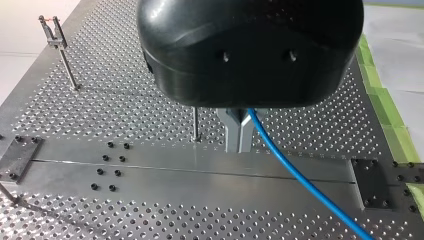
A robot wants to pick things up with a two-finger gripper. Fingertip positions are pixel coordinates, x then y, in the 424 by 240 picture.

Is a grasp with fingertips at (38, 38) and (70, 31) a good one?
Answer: Yes

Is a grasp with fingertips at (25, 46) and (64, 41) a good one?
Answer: No

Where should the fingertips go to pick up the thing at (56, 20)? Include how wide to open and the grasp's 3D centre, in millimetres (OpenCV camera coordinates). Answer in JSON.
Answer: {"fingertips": [[39, 35], [67, 29]], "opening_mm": 51, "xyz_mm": [-311, -183, 590]}

